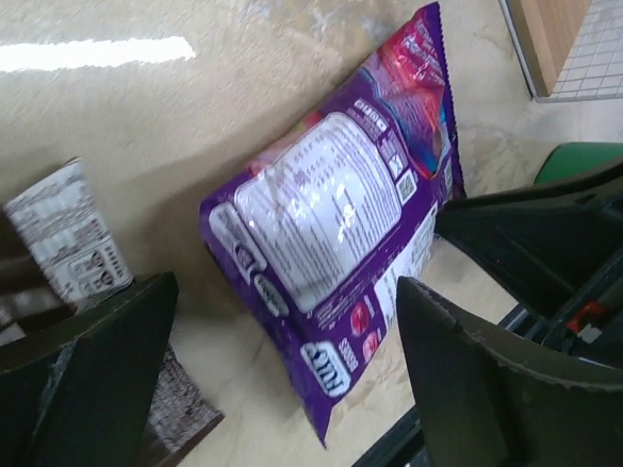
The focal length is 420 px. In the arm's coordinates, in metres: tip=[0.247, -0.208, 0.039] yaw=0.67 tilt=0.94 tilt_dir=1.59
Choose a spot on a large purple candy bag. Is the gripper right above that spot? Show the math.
Large purple candy bag: at (313, 232)
Where the gripper would land: (284, 283)
Error right in the image ~ 0.011 m
Error up in the image ~ 0.018 m
Image right, in the arm's axes = (cos(yaw), sin(yaw)) = (cos(0.67), sin(0.67)) = (0.784, 0.621)
Image up, in the arm's axes = (-sin(yaw), cos(yaw)) = (-0.621, 0.784)
Move = error right * image right + error up * image up = 0.011 * (0.784, 0.621) + 0.018 * (-0.621, 0.784) = (-0.003, 0.021) m
New position = tip + move = (0.247, -0.208) + (-0.003, 0.021) = (0.244, -0.187) m
Distance to move = sqrt((-0.003)**2 + 0.021**2) = 0.021 m
Lined up (within 0.02 m)? 0.021 >= 0.02, so no
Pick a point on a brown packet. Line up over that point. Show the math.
Brown packet: at (41, 260)
Where the gripper would land: (284, 283)
Error right in the image ~ -0.072 m
Error up in the image ~ 0.017 m
Image right, in the arm's axes = (cos(yaw), sin(yaw)) = (cos(0.67), sin(0.67)) = (0.784, 0.621)
Image up, in the arm's axes = (-sin(yaw), cos(yaw)) = (-0.621, 0.784)
Move = error right * image right + error up * image up = -0.072 * (0.784, 0.621) + 0.017 * (-0.621, 0.784) = (-0.067, -0.031) m
New position = tip + move = (0.247, -0.208) + (-0.067, -0.031) = (0.180, -0.239) m
Distance to move = sqrt((-0.067)**2 + (-0.031)**2) = 0.074 m
Already lined up (within 0.02 m)? 0.074 >= 0.02, so no
